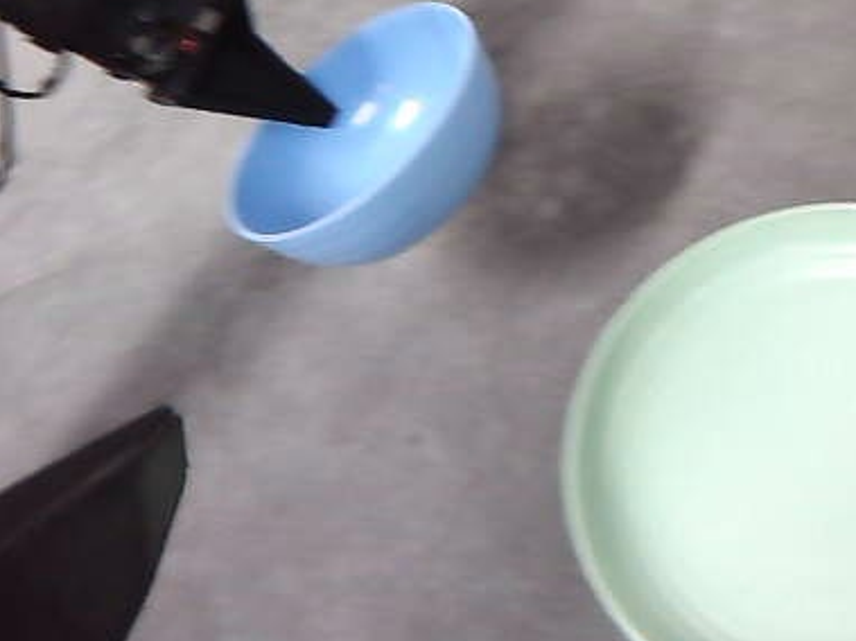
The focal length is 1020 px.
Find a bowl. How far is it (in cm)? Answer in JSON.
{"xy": [380, 141], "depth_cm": 51.0}
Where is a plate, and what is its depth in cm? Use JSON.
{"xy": [832, 457], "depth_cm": 39.5}
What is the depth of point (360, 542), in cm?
46.6
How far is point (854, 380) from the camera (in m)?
0.408
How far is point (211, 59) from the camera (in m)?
0.434
